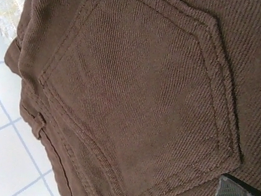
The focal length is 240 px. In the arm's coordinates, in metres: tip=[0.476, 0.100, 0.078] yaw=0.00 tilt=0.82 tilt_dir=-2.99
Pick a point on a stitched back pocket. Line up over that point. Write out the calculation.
Stitched back pocket: at (146, 97)
Spot straight below the gripper: (172, 130)
Gap right in the image ~ -0.018 m
Gap up in the image ~ 0.012 m
Image right, in the arm's axes = (cos(yaw), sin(yaw)) = (cos(0.00), sin(0.00)) = (1.000, 0.000)
Image up, in the arm's axes = (-sin(yaw), cos(yaw)) = (0.000, 1.000)
Move = gap right * image right + gap up * image up = -0.018 * (1.000, 0.000) + 0.012 * (0.000, 1.000) = (-0.018, 0.012) m
Goal = tip + move = (0.476, 0.100) + (-0.018, 0.012) = (0.458, 0.112) m
Length of the move = sqrt((-0.018)**2 + 0.012**2) = 0.022 m
Lined up before moving (within 0.02 m)? 0.022 >= 0.02, so no
